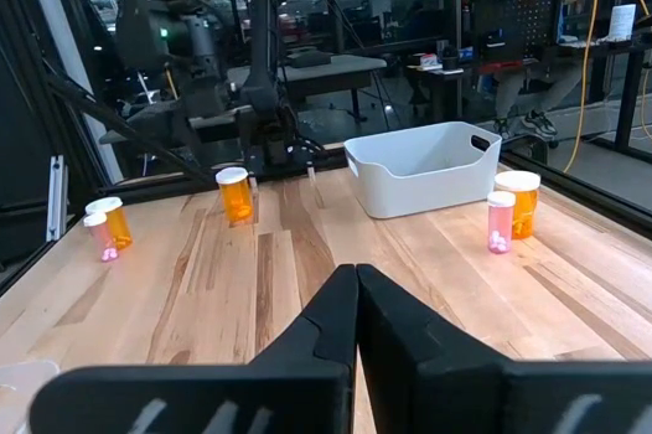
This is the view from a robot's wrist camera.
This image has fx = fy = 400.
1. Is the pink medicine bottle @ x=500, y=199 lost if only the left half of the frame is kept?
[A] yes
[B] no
[A] yes
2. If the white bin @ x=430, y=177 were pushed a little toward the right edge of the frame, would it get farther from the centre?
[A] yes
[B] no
[A] yes
